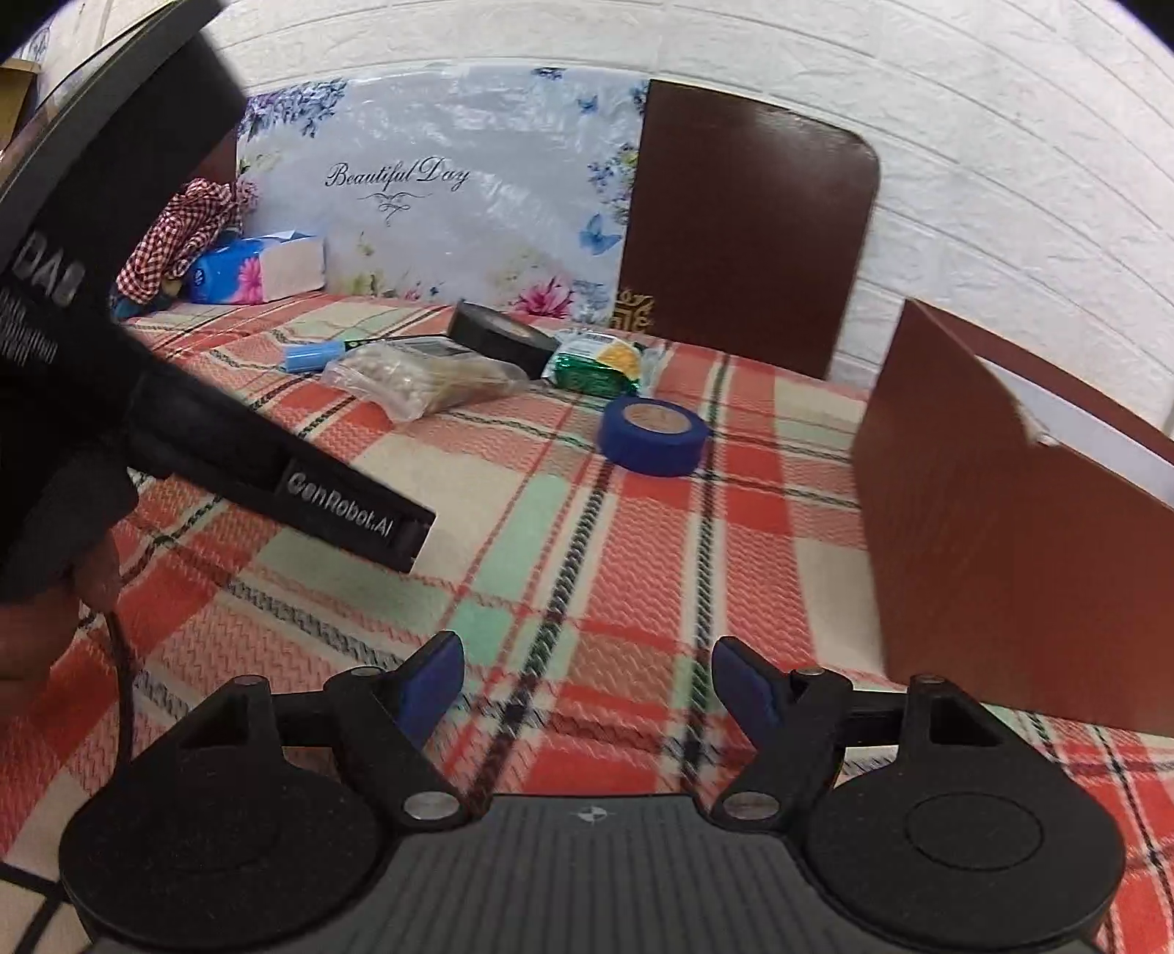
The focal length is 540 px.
Please report the distance between the lens and the brown box seen at (1012,529). Answer in centimeters.
13.1

Judging by the image, how wide do you think the blue tape roll seen at (652,434) is? Answer in centimeters.
5.4

which is deeper the blue cap seen at (316,357) or the brown board seen at (742,219)
brown board

Say the depth of the checked cloth seen at (183,235). Answer in centimeters.
38.5

The green-and-yellow snack packet seen at (599,364) or the blue tape roll seen at (652,434), which one's closer?
blue tape roll

